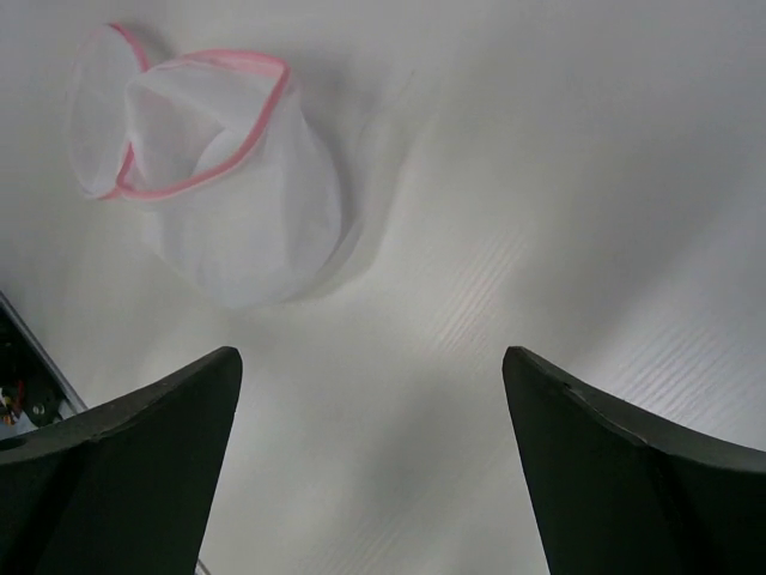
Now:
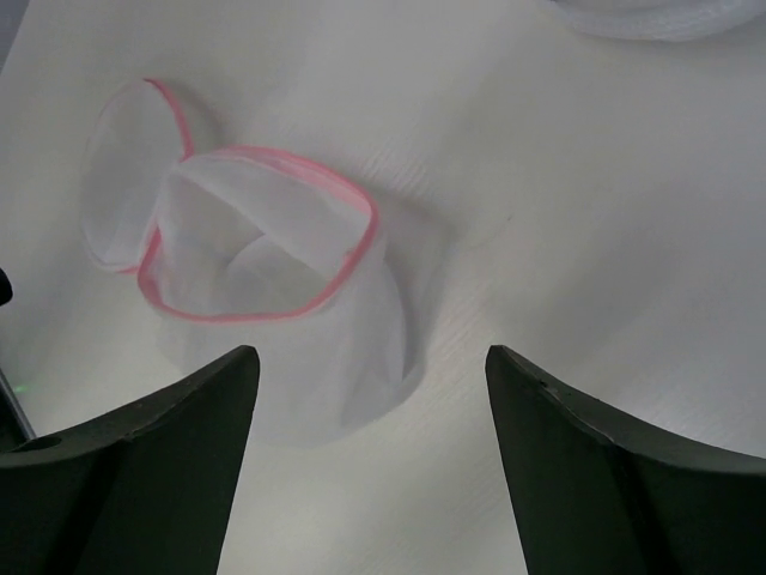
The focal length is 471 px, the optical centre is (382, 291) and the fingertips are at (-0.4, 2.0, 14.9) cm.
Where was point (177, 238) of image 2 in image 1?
[144, 142]
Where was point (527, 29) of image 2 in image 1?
out of view
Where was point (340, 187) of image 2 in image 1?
[264, 64]
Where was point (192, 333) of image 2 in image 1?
[163, 216]
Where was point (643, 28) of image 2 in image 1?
out of view
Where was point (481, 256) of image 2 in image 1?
[399, 110]
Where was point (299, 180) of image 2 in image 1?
[235, 71]
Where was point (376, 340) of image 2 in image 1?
[312, 195]
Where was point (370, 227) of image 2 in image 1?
[283, 78]
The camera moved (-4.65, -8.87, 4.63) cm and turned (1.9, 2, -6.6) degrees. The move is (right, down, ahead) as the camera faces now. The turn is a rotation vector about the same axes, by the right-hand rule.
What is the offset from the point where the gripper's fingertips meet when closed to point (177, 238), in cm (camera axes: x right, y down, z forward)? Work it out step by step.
Match in image 1: (144, 142)
Lens distortion: small
With the camera's turn undone = (144, 142) rotated by (-1.9, -2, 6.6) degrees = (144, 129)
Shift in y = 129 - 238 = -109 px
Pixels from centre = 129 - 291 = -162 px
Depth = (focal length * move down - pixels from centre * move ahead) / shift = (471 * (-8.87) - (-162) * 4.63) / (-109) = (-4177.77 - (-750.06)) / (-109) = -3427.71 / (-109) = 31.4 cm
Right of the camera = (x - centre x) * depth / focal length = (177 - 382) * 31.4 / 471 = -13.7 cm
Down from the camera = (y - centre y) * depth / focal length = (238 - 291) * 31.4 / 471 = -3.5 cm
From the fingertips = (right, down, depth) - fingertips = (-13.7, -3.5, 31.4) - (-0.4, 2.0, 14.9) = (-13.3, -5.5, 16.5) cm
Between the fingers? no
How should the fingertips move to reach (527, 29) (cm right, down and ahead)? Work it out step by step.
Match in image 1: out of view, so can't triangulate
Depth by eye ≈ 25.6 cm
Right of the camera ≈ 8.0 cm
Down from the camera ≈ -14.4 cm
From the fingertips = (right, down, depth) - fingertips = (8.0, -14.4, 25.6) - (-0.4, 2.0, 14.9) = (8.4, -16.4, 10.7) cm
Between the fingers? no
